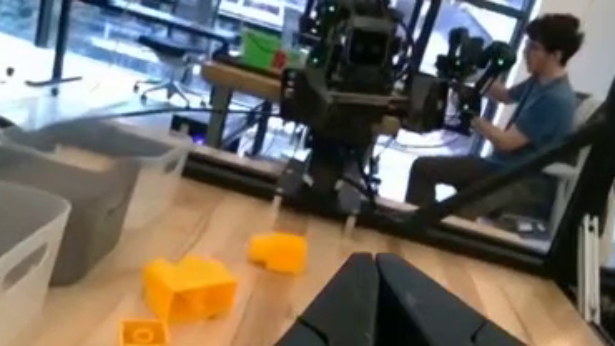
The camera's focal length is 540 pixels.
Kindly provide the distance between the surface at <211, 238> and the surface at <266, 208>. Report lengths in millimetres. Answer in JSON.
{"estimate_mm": 143}
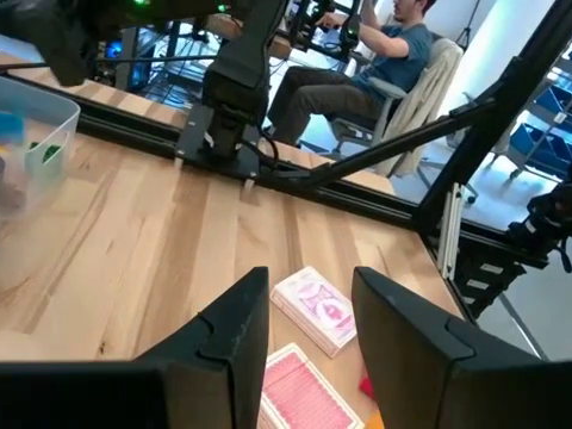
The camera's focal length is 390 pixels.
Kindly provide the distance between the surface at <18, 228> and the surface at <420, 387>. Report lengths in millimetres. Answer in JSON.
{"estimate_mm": 407}
